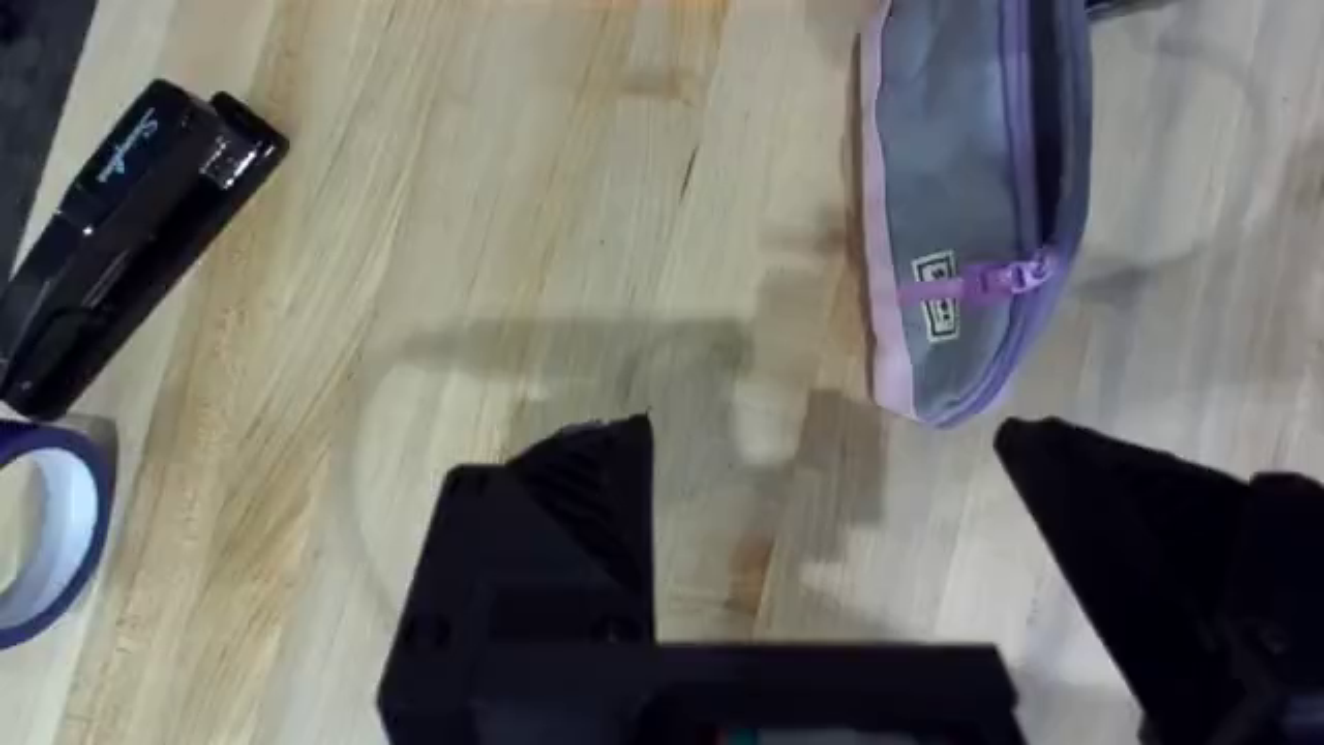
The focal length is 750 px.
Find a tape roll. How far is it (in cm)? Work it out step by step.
Position in the image: (75, 468)
Edge pixels: (56, 427), (56, 617)
Size in the image = 617 − 427 = 190 px
Physical size ≈ 9.0 cm
Distance from the camera = focal length × physical size / size in the image = 750 × 9.0 / 190 = 35.5 cm
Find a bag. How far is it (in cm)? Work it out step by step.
Position in the image: (973, 63)
Edge pixels: (863, 213), (1085, 213)
Size in the image = 1085 − 863 = 222 px
Physical size ≈ 9.8 cm
Distance from the camera = focal length × physical size / size in the image = 750 × 9.8 / 222 = 33.1 cm
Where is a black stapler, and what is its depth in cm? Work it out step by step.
Position in the image: (191, 154)
Edge pixels: (64, 199), (168, 289)
Size in the image = √((168 − 64)² + (289 − 199)²) = 138 px
Physical size ≈ 6.1 cm
Distance from the camera = focal length × physical size / size in the image = 750 × 6.1 / 138 = 33.2 cm
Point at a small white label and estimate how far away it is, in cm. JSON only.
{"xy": [936, 267], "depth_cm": 32.7}
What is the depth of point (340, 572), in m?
0.376
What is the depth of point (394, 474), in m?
0.380
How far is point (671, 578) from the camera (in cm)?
38.2
